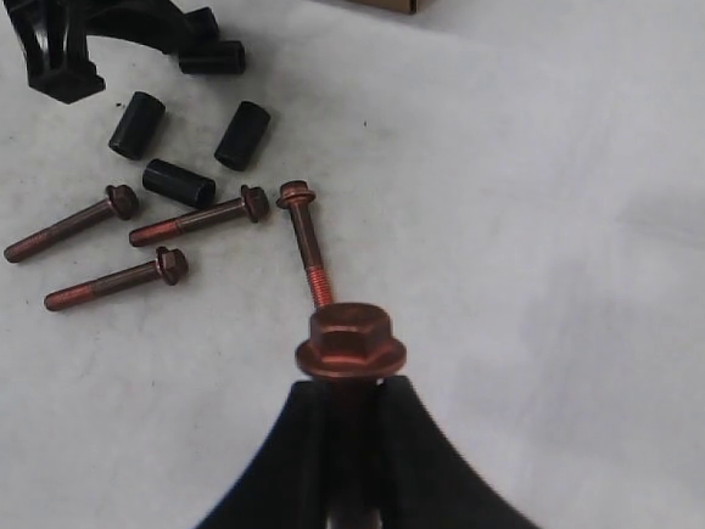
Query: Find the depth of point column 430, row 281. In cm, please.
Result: 29.5
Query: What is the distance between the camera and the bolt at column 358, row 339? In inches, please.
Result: 4.0
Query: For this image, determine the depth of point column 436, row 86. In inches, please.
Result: 12.6
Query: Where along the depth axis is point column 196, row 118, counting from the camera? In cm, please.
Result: 33.2
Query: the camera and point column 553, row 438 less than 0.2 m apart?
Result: No
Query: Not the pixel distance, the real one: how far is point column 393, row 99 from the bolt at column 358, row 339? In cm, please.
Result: 24.4
